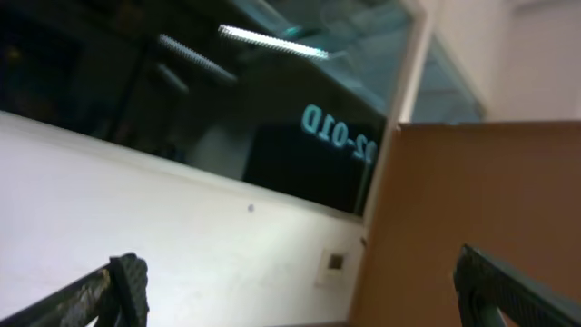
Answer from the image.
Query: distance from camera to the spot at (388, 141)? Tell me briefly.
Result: 1201 mm, roughly.
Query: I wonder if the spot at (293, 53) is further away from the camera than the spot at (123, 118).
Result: Yes
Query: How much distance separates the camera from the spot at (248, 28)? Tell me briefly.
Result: 768 mm from the camera.
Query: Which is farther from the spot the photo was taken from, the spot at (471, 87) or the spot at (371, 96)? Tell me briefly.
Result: It would be the spot at (471, 87).
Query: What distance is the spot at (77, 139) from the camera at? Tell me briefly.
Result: Somewhere near 534 mm.
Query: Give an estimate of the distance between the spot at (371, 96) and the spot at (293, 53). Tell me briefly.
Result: About 405 mm.
